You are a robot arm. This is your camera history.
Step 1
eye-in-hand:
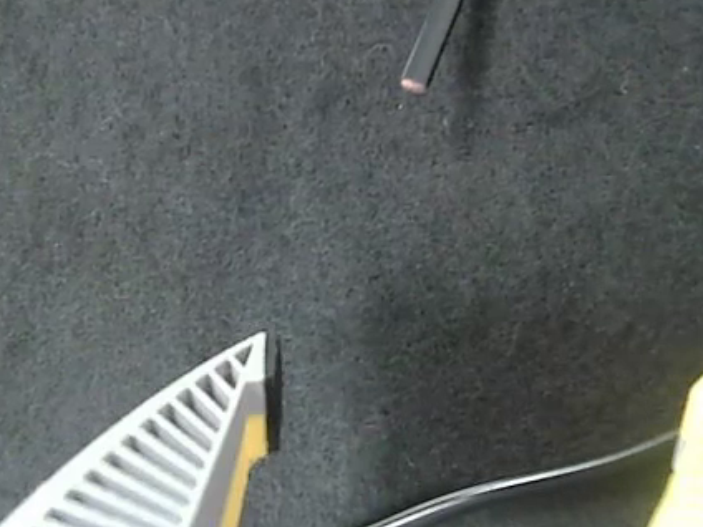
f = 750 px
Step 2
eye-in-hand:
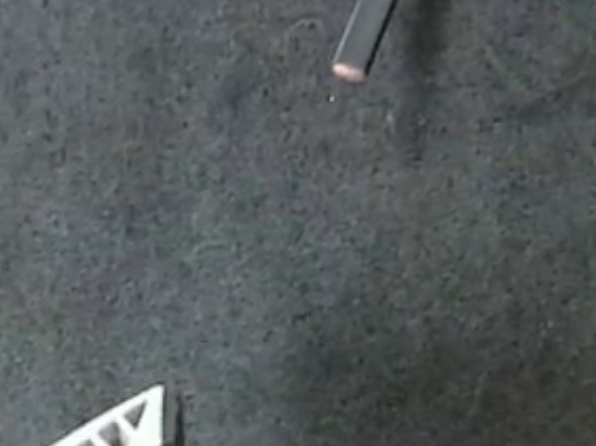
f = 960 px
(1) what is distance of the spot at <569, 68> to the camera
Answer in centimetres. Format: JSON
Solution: {"answer_cm": 14.6}
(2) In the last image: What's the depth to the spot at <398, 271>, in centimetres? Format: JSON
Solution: {"answer_cm": 14.6}
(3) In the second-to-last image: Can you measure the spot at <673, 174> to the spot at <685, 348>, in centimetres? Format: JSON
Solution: {"answer_cm": 3.1}
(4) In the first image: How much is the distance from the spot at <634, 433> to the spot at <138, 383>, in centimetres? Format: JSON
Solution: {"answer_cm": 9.7}
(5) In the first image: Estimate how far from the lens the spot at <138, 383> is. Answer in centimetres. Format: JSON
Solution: {"answer_cm": 15.9}
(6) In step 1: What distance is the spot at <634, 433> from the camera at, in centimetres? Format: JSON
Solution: {"answer_cm": 13.8}
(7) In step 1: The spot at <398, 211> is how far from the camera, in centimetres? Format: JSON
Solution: {"answer_cm": 14.8}
